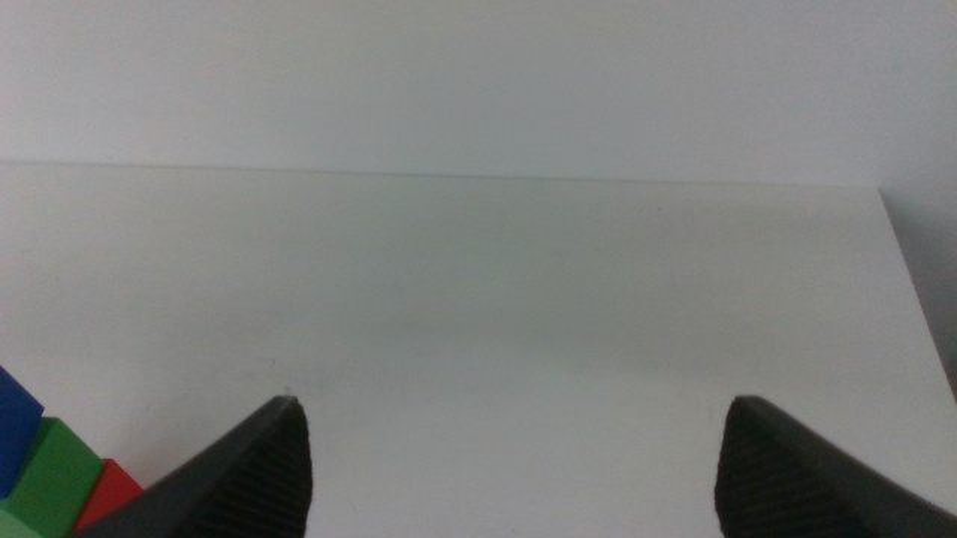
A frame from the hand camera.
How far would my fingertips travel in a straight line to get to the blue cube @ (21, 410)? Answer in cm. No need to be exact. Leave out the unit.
32
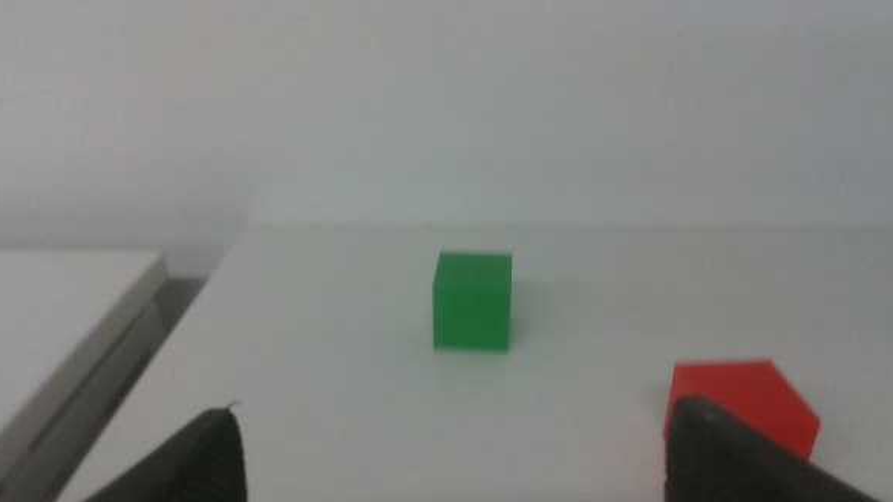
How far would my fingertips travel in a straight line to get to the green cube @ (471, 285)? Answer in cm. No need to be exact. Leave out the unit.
34
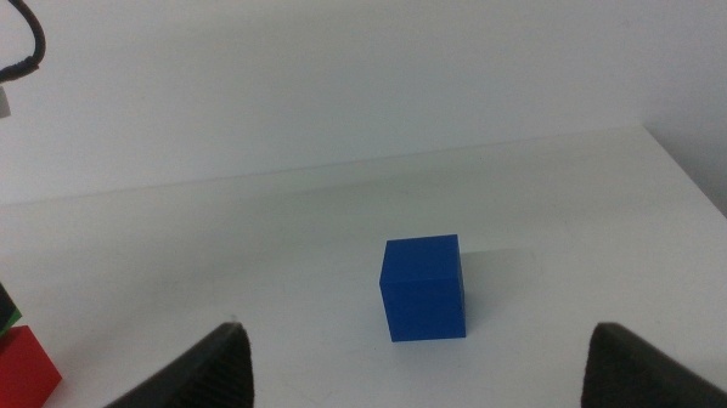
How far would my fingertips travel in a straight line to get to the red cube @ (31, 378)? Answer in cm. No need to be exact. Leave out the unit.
35
